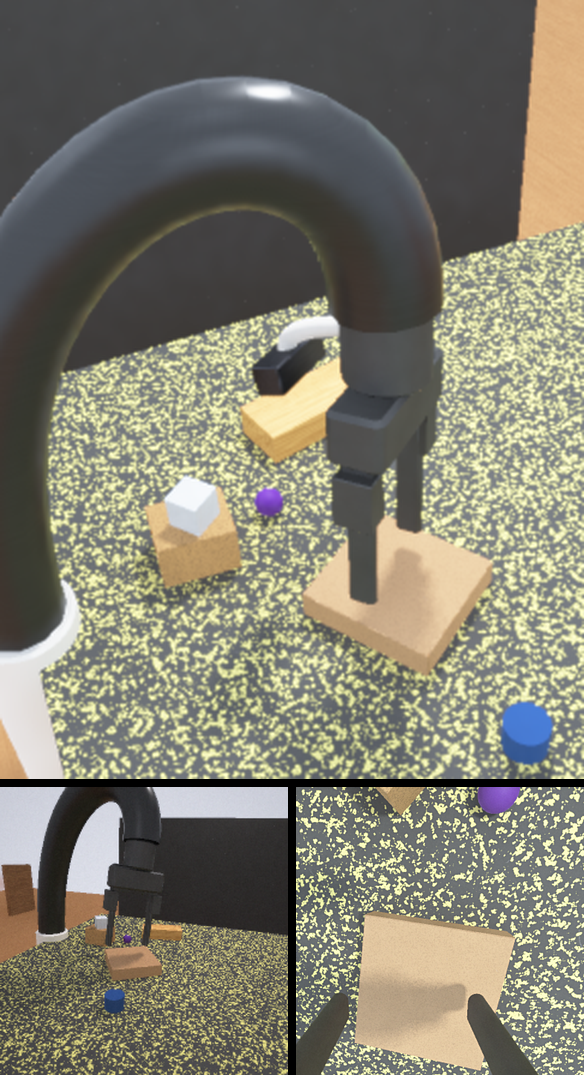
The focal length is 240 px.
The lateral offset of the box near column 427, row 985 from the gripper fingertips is 0.014 m right.
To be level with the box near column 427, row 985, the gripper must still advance 0.026 m.
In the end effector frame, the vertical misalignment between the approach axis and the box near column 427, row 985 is 0.006 m up.
